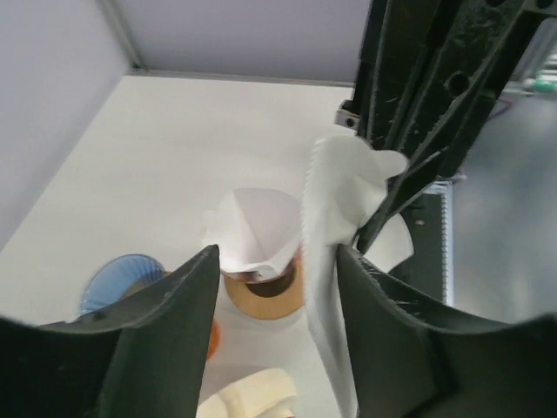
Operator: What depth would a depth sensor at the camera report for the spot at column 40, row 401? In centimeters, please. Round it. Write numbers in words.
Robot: Four centimetres.
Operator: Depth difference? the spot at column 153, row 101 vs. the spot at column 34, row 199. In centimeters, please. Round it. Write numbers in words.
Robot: Twelve centimetres.
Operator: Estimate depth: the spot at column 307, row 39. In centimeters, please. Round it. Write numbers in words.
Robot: Eighty-three centimetres.
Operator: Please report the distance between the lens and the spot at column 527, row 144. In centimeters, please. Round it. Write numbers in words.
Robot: Sixty-eight centimetres.
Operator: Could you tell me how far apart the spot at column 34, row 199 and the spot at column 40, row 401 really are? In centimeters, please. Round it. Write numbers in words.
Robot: Eighty-seven centimetres.
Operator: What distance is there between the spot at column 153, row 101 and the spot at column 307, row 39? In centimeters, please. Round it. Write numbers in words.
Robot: Forty-two centimetres.
